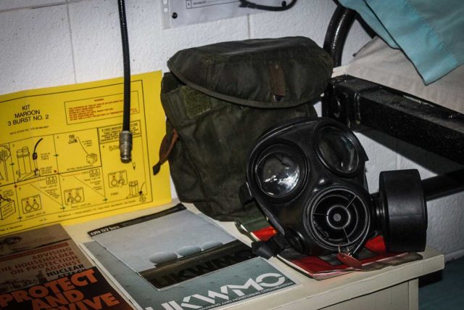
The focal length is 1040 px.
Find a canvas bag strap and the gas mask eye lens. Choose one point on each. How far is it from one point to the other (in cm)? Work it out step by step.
Canvas bag strap: pixel (165, 149), depth ≈ 156.6 cm
Gas mask eye lens: pixel (278, 170), depth ≈ 143.9 cm
Offset across the image ≈ 16.7 cm
Depth offset = 156.6 - 143.9 = 12.7 cm
Distance = √(offset across the image² + depth offset²) = √(16.7² + 12.7²) = 21.0 cm
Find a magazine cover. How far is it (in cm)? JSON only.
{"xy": [326, 261], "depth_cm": 140.4}
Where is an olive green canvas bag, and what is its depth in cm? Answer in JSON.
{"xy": [233, 111], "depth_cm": 151.3}
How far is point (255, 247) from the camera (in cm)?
142.8
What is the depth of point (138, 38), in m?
1.560
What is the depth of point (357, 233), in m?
1.400
